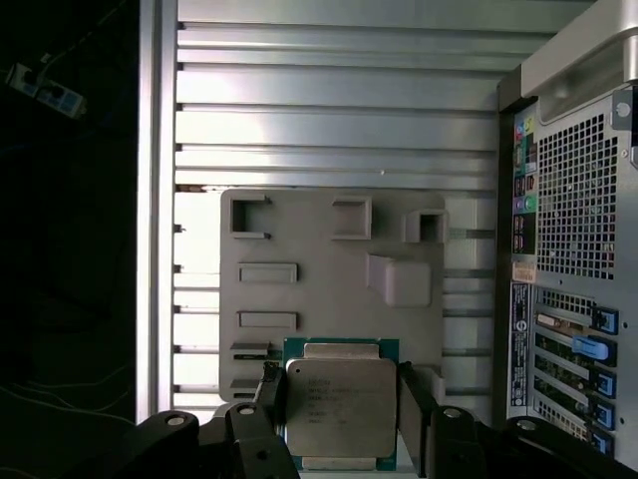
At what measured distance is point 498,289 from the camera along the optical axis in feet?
1.222

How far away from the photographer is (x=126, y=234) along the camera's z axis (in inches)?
46.75

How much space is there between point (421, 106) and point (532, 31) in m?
0.132

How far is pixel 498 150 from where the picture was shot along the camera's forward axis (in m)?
0.367

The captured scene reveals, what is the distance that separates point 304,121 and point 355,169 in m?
0.068

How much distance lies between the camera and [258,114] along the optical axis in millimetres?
382

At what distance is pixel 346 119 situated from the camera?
38.3cm

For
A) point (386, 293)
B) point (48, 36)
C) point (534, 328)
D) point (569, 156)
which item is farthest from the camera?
point (48, 36)

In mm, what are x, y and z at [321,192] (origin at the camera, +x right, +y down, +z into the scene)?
(4, -52, 377)

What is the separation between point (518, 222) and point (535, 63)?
133 millimetres

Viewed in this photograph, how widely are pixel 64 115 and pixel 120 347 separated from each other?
28.36 inches

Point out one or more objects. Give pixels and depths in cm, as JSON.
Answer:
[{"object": "cpu", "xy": [339, 407], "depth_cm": 14.8}, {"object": "grey holder plate", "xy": [329, 250], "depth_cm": 37.7}]

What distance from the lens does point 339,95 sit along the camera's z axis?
38.2 centimetres

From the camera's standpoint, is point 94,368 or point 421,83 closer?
point 421,83

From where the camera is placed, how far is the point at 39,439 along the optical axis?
1206mm

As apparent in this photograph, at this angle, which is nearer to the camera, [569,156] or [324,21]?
[569,156]

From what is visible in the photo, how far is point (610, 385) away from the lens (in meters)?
0.245

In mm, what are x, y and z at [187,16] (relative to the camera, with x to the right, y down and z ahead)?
(-125, -223, 379)
